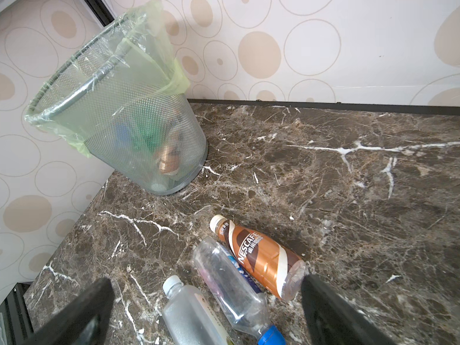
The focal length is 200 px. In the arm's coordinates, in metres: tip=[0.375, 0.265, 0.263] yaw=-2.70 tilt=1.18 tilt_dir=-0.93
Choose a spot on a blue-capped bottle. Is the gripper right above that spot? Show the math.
Blue-capped bottle: pixel (241, 299)
Where the gripper would land: (282, 319)
Offset right in the picture ≈ -0.040 m
Offset up in the picture ≈ 0.019 m
Picture right, in the arm's axes = (cos(yaw), sin(yaw)) = (cos(-2.70), sin(-2.70)) = (-0.904, -0.427)
Picture up, in the arm's axes = (-sin(yaw), cos(yaw)) = (0.427, -0.904)
Move = offset right × picture right + offset up × picture up = -0.040 × (-0.904, -0.427) + 0.019 × (0.427, -0.904) = (0.044, 0.000) m
New position = tip + move = (0.375, 0.265) + (0.044, 0.000) = (0.419, 0.265) m
Distance to move = √(0.044² + 0.000²) = 0.044 m
Lined up (within 0.02 m)? 0.044 ≥ 0.02, so no
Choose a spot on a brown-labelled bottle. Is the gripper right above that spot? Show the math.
Brown-labelled bottle: pixel (274, 265)
Where the gripper would land: (282, 319)
Offset right in the picture ≈ 0.011 m (measured parallel to the ground, though from here the point appears left of the landing spot)
Offset up in the picture ≈ 0.050 m
Picture right, in the arm's axes = (cos(yaw), sin(yaw)) = (cos(-2.70), sin(-2.70)) = (-0.904, -0.427)
Picture up, in the arm's axes = (-sin(yaw), cos(yaw)) = (0.427, -0.904)
Move = offset right × picture right + offset up × picture up = 0.011 × (-0.904, -0.427) + 0.050 × (0.427, -0.904) = (0.011, -0.050) m
New position = tip + move = (0.375, 0.265) + (0.011, -0.050) = (0.386, 0.215) m
Distance to move = √(0.011² + (-0.050)²) = 0.051 m
Lined up (within 0.02 m)? 0.051 ≥ 0.02, so no
